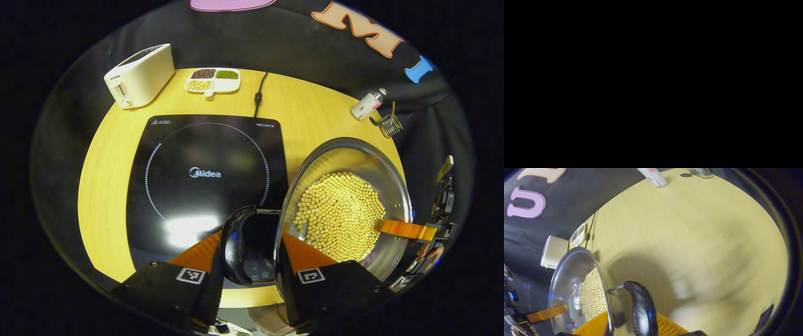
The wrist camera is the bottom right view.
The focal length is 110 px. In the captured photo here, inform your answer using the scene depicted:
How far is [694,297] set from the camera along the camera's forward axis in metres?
0.19

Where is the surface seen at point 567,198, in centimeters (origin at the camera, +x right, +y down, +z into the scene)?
(-40.3, -34.6, 35.7)

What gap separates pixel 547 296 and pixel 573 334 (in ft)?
3.24

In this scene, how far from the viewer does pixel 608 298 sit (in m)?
0.10

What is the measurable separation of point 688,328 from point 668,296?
99 mm

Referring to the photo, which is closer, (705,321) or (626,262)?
(705,321)

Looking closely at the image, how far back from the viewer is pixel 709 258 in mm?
213

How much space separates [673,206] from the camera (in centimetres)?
30.7

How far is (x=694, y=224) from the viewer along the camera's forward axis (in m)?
0.26

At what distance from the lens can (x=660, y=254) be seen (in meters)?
0.27

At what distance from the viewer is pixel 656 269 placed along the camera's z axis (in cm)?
25.7

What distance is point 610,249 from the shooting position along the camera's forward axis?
0.36 m

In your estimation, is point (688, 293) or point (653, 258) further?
point (653, 258)

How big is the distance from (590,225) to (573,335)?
0.60m

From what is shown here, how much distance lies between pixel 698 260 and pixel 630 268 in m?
0.18

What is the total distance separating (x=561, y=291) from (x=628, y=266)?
0.25 m

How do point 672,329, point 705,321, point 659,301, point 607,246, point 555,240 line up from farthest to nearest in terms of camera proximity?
1. point 555,240
2. point 607,246
3. point 659,301
4. point 705,321
5. point 672,329

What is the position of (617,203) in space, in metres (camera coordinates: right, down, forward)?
(-0.162, -0.276, 0.462)

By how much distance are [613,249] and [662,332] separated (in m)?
0.33

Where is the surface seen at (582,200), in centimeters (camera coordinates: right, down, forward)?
(-34.4, -33.3, 41.6)

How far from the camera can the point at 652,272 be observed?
0.26m

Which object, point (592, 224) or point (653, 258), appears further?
point (592, 224)

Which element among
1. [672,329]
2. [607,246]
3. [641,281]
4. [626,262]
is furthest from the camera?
[607,246]
